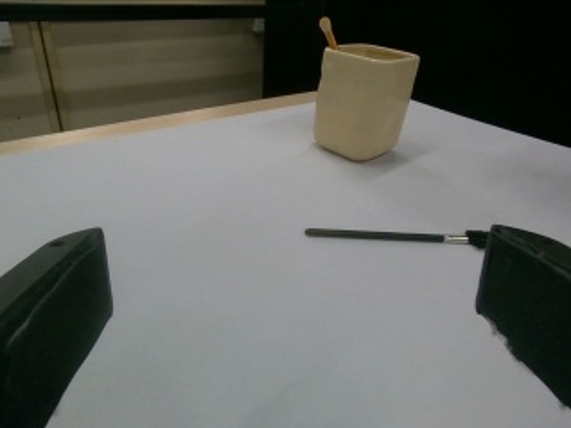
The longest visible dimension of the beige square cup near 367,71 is 136mm.
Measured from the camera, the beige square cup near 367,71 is 382mm away.
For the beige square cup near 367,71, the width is 93mm.
